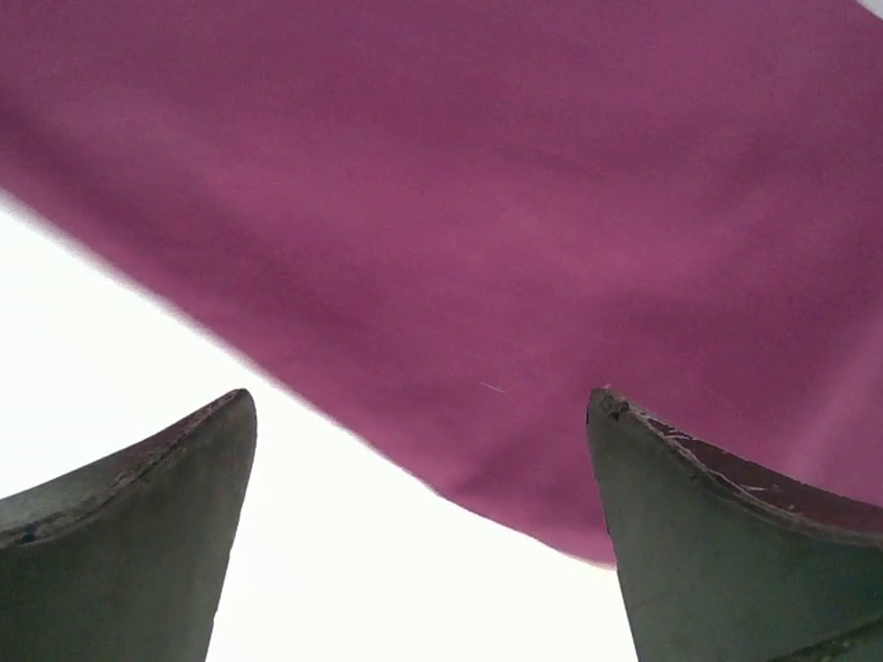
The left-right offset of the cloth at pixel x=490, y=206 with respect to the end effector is 28 mm right.
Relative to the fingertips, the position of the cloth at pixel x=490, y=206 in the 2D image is higher.
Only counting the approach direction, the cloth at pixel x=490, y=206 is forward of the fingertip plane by 110 mm.
